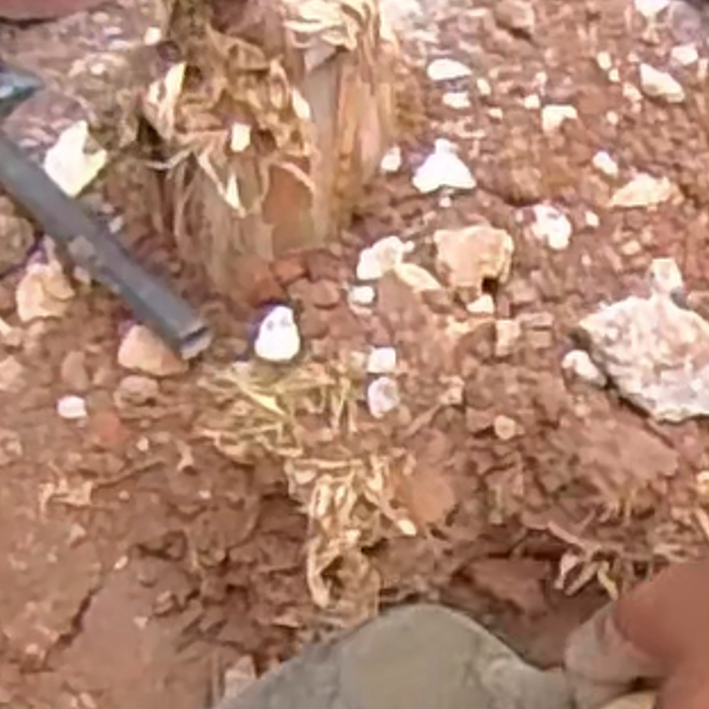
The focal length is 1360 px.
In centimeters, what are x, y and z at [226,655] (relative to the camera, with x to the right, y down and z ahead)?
(-7.6, 18.1, 85.0)

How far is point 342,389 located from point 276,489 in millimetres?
65

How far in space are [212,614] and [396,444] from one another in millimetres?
178

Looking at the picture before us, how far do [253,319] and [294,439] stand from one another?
78mm

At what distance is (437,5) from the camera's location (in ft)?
2.976

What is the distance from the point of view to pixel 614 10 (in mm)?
941

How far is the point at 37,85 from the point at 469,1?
0.292 m

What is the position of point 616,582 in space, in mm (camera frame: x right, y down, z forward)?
(144, 124, 745)

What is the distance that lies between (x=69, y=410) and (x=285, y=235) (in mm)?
161

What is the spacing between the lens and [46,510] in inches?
31.49

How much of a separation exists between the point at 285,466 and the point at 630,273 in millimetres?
231

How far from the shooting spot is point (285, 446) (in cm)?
75.6

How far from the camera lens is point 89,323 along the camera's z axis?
2.722 ft

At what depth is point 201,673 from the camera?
0.848m

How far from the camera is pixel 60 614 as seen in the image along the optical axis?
2.619 ft

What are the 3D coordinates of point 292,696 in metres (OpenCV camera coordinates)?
(-0.023, 0.131, 0.541)

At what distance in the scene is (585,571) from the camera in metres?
0.743

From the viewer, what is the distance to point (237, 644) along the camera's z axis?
0.848 metres
